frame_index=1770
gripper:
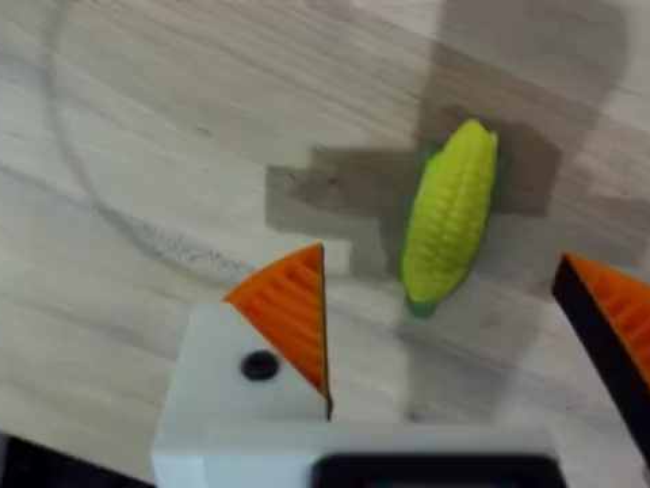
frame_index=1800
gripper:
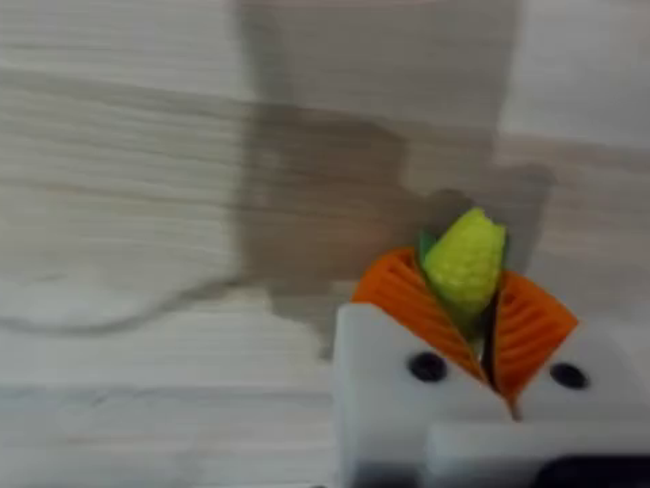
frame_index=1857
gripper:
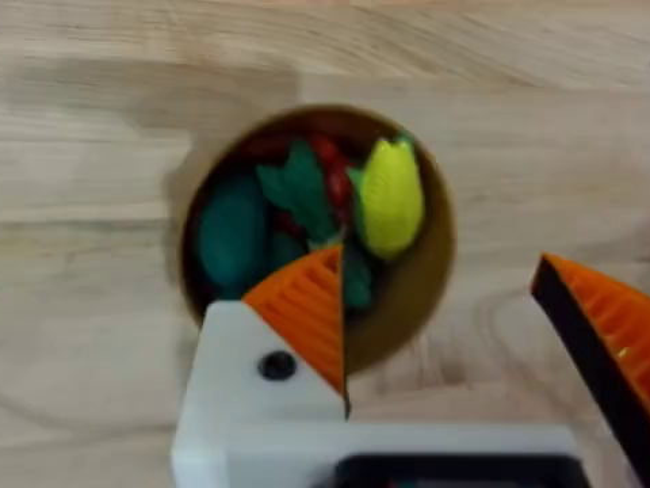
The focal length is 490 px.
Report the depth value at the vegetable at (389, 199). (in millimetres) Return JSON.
{"estimate_mm": 229}
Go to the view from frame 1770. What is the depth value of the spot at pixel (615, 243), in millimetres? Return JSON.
{"estimate_mm": 239}
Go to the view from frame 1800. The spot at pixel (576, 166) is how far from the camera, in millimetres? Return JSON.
{"estimate_mm": 182}
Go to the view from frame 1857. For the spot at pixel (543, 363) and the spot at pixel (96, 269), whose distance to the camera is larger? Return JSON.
{"estimate": "spot at pixel (543, 363)"}
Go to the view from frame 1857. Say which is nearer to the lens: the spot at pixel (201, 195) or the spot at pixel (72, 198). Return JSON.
{"estimate": "spot at pixel (201, 195)"}
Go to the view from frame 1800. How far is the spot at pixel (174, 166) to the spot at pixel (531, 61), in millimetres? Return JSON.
{"estimate_mm": 121}
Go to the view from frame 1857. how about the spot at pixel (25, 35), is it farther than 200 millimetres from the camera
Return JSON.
{"estimate": true}
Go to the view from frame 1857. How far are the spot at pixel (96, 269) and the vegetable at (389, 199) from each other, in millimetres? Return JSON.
{"estimate_mm": 185}
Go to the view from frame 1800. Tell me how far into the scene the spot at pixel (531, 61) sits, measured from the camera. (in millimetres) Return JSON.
{"estimate_mm": 158}
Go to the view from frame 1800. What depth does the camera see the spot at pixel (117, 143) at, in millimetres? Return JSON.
{"estimate_mm": 160}
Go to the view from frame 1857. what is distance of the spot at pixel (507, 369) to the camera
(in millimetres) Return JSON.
{"estimate_mm": 396}
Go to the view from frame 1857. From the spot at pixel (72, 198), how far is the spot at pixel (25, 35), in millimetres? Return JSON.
{"estimate_mm": 90}
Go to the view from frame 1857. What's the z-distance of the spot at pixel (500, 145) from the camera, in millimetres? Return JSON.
{"estimate_mm": 365}
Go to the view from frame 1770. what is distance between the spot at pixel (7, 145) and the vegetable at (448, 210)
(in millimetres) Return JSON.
{"estimate_mm": 230}
